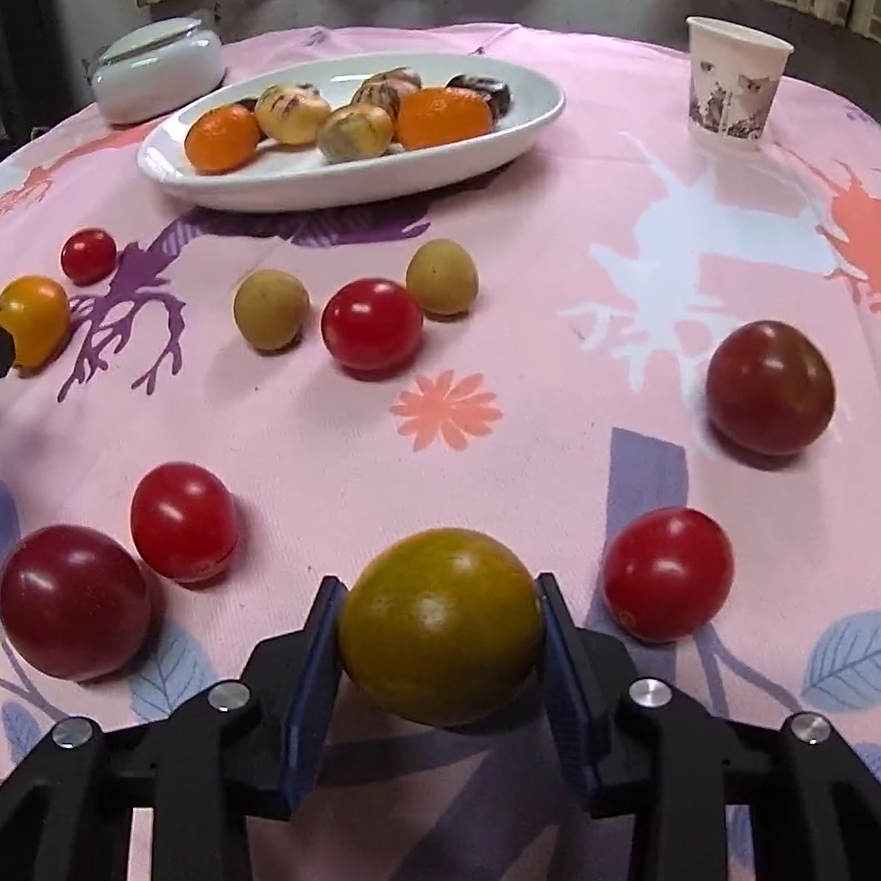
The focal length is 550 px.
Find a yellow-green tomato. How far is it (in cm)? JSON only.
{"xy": [439, 624], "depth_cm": 9.4}
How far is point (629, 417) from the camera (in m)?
0.161
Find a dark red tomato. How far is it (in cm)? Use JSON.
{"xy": [770, 388], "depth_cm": 13.0}
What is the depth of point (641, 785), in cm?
6.4
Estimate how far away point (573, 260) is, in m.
0.210
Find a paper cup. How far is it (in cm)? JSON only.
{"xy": [735, 82], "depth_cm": 25.0}
